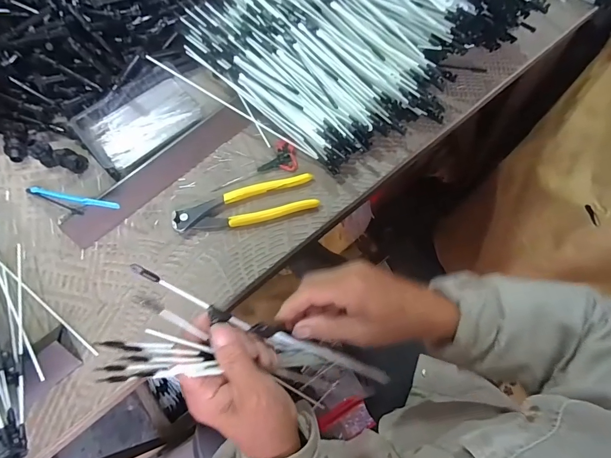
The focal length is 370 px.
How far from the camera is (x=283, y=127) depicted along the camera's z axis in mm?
464

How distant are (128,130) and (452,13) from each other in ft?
1.380

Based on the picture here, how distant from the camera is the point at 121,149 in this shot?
487mm

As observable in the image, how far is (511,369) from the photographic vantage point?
31.4cm

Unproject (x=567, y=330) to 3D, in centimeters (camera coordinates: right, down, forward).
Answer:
(23.0, 8.9, 30.9)

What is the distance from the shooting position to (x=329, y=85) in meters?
0.447

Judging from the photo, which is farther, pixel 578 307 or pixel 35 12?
pixel 35 12

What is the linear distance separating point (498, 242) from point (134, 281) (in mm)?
707

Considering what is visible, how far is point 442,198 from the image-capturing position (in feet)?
3.722

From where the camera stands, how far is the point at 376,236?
1.214m

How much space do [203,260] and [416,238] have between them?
2.915 ft

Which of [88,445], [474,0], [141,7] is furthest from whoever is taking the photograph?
[88,445]

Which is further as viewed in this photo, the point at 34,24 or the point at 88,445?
the point at 88,445

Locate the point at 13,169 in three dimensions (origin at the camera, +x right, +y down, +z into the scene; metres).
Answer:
(-0.367, -0.075, 0.502)

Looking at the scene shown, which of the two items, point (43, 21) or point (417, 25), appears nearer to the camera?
point (417, 25)

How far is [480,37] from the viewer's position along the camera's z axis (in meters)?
0.431

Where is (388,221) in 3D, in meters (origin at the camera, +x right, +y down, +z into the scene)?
(0.274, -0.024, 1.203)

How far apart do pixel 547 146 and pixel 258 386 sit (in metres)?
0.667

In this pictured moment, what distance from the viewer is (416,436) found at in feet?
1.369

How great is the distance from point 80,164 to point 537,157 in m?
0.735

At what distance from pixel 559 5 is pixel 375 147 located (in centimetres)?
39.4

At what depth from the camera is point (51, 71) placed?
0.509 metres

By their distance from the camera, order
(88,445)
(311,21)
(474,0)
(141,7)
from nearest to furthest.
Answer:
1. (474,0)
2. (311,21)
3. (141,7)
4. (88,445)
